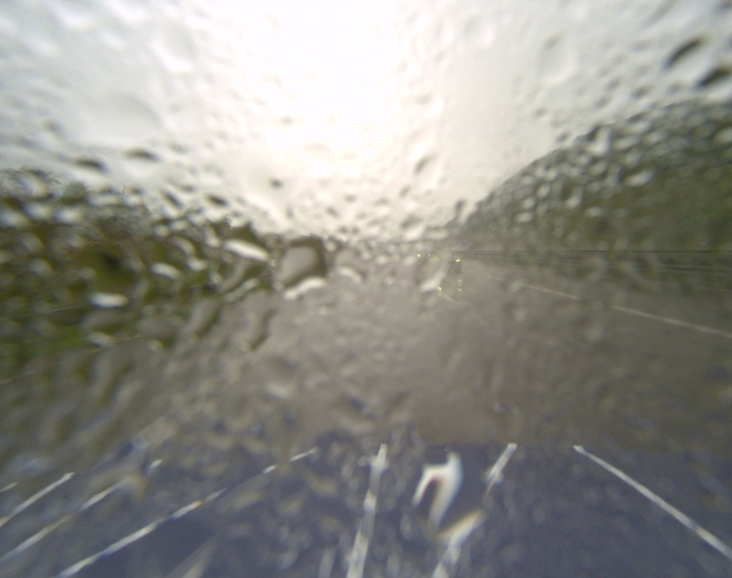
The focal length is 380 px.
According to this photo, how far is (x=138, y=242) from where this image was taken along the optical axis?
63.4 feet

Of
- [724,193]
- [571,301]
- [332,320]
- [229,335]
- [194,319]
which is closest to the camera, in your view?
[229,335]

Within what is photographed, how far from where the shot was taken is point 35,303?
10891 millimetres

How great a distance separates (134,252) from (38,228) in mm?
3490

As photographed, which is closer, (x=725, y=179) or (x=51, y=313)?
(x=51, y=313)

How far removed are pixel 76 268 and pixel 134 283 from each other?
1.90m

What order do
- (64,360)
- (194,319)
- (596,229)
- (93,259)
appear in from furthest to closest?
(596,229) → (93,259) → (194,319) → (64,360)

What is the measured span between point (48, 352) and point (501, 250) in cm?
4066

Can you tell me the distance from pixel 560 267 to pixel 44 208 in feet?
87.0

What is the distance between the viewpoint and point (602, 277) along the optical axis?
17661 mm

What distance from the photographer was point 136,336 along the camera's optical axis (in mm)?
8557

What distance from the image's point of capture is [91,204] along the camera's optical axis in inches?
719

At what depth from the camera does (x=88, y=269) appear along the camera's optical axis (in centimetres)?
1395

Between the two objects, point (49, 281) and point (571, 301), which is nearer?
point (571, 301)

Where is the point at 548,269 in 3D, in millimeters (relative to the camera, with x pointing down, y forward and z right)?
(-1380, 24355, 12162)

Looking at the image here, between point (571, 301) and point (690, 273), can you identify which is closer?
point (571, 301)

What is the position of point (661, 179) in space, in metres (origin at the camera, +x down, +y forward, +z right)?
(-22.01, 71.00, 59.35)

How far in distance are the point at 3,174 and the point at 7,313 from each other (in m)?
9.18

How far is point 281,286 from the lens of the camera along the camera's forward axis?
20.4m

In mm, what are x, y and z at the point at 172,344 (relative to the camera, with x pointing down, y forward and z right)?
(1027, 7623, -3710)

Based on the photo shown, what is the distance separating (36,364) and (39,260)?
8208mm

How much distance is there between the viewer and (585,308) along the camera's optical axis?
9.97 meters

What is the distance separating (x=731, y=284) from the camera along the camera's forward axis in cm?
1138
